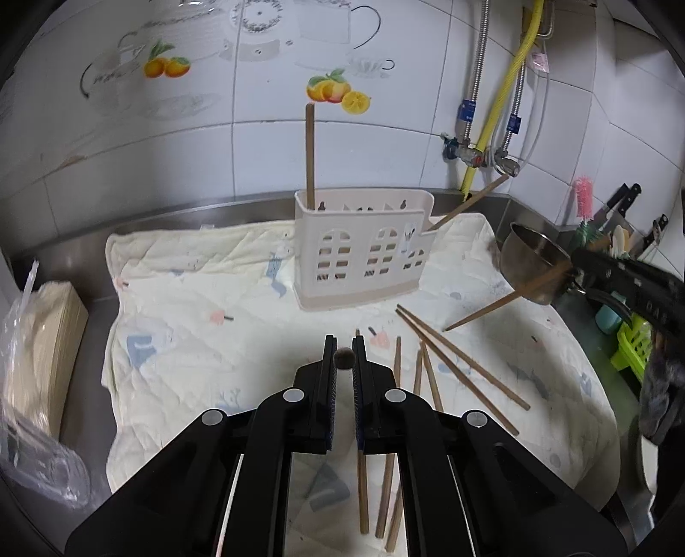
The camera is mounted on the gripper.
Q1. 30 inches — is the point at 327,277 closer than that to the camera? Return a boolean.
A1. True

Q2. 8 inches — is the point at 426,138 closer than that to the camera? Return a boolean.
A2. False

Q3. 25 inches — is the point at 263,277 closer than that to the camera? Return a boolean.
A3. True

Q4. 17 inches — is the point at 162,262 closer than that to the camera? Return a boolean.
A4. True

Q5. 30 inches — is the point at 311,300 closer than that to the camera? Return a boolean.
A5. True

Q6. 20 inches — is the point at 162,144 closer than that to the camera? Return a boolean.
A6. True

